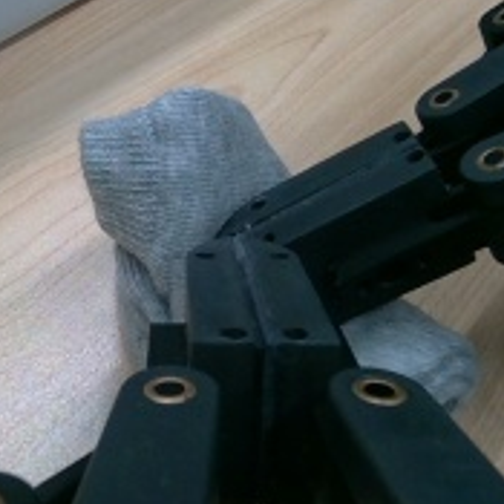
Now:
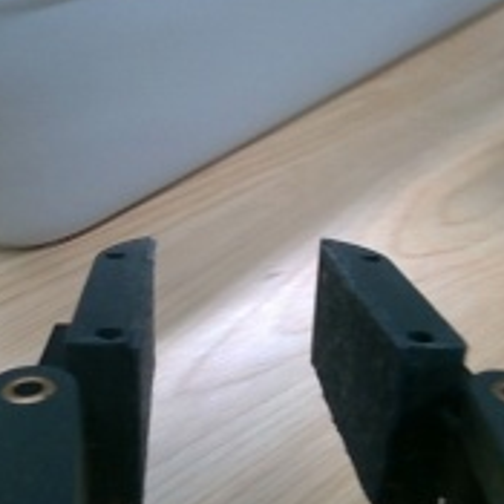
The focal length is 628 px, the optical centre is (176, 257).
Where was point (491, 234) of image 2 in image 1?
[12, 281]
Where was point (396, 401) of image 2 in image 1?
on the gripper
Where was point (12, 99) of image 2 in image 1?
out of view
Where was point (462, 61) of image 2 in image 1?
[53, 54]
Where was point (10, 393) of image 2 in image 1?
on the gripper
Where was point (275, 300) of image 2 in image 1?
out of view
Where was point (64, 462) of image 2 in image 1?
on the gripper
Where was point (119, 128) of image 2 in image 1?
out of view
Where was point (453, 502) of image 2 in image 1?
on the gripper
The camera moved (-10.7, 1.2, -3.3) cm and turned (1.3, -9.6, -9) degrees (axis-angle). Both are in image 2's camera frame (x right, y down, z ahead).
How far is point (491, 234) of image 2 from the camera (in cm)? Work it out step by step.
Same point in image 1: (12, 281)
Lens distortion: small
Without the rotation = (12, 281) rotated by (-1.3, 9.6, 9) degrees = (117, 277)
Disparity in x = 117 - 491 = -374 px
Pixels from centre = 117 - 176 = -59 px
Depth = (focal length * move right - pixels from centre * move ahead) / disparity = (628 * (-10.7) - (-59) * (-3.3)) / (-374) = (-6719.6 - 194.7) / (-374) = -6914.3 / (-374) = 18.5 cm
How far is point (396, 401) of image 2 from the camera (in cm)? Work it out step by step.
Same point in image 1: it moves with the camera, so can't triangulate
Estimated depth: about 7.4 cm
